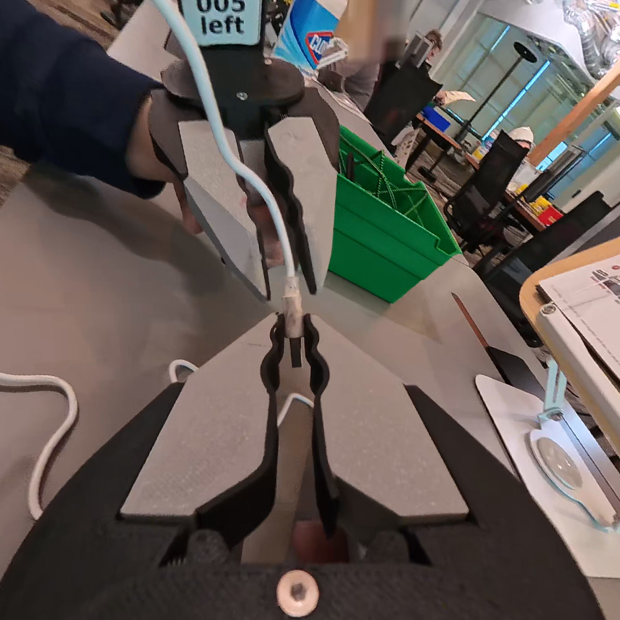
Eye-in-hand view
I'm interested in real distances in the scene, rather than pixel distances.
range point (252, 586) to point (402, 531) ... 1.1 inches
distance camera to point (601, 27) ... 222.9 inches
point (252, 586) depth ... 1.8 inches
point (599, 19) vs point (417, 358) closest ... Point (417, 358)
